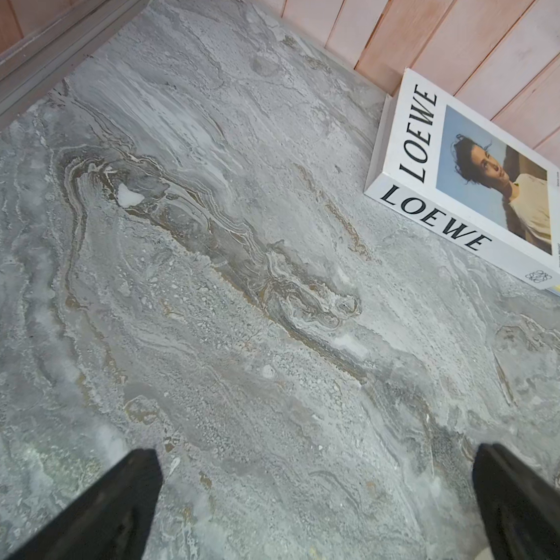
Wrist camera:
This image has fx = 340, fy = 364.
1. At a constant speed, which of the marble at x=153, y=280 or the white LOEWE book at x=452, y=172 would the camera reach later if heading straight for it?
The white LOEWE book
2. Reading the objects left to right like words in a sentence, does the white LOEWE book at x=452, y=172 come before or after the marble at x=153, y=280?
After
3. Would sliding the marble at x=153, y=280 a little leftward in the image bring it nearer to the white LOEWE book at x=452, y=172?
No
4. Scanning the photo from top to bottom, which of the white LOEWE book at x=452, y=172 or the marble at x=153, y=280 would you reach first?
The white LOEWE book
